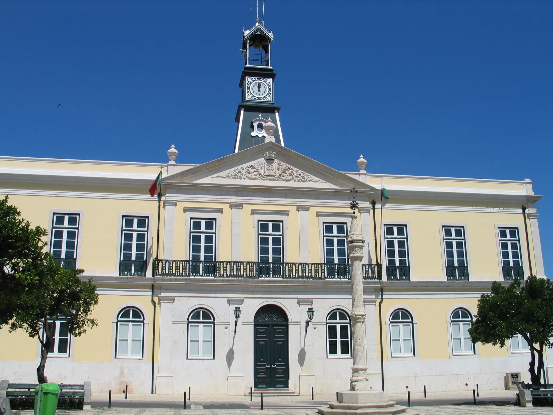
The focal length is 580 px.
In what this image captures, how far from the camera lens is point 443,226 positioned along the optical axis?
2528 centimetres

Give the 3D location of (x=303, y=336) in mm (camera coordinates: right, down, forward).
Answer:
(1052, 5007, 22562)

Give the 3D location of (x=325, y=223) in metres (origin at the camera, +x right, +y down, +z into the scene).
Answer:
(2.03, 0.68, 24.19)

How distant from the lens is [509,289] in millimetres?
20312

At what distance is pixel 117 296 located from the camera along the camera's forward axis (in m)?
22.1

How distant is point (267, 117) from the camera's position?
104 ft

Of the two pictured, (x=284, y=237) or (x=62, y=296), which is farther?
(x=284, y=237)

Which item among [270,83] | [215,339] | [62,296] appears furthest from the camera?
[270,83]

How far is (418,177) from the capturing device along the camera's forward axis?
2583 cm

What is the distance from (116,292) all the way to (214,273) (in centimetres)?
377

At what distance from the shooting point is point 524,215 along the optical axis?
2606 cm

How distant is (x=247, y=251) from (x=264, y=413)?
7865 mm

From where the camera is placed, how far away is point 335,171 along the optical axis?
80.0ft

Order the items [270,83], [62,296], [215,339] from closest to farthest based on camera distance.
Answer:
[62,296]
[215,339]
[270,83]

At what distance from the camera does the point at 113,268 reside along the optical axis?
22.4 meters

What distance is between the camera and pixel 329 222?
79.5 ft

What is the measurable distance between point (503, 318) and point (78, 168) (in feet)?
55.8

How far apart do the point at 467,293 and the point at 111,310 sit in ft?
47.8

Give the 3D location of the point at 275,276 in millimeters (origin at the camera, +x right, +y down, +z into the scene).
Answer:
(-48, 2718, 23047)

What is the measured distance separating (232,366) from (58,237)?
8.33 meters

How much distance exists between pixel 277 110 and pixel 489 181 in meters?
11.8

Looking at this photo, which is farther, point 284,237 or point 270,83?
point 270,83

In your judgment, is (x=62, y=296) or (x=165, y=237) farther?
(x=165, y=237)
